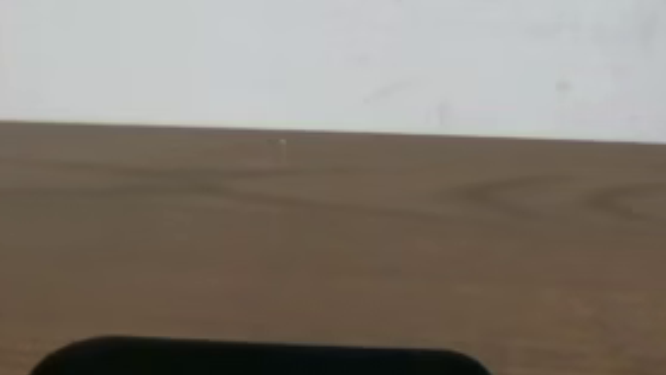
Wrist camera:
Which is the more faraway one, the point at (229, 193) or the point at (193, 296)?

the point at (229, 193)

Which is the more faraway one, the point at (364, 193) or the point at (342, 126)?

the point at (342, 126)

Which is the more faraway one, the point at (592, 30) or the point at (54, 145)?

the point at (54, 145)

the camera and the point at (193, 253) more than 91 cm apart?

no

How far does the point at (193, 253) sit from the point at (592, 30)?

31 cm

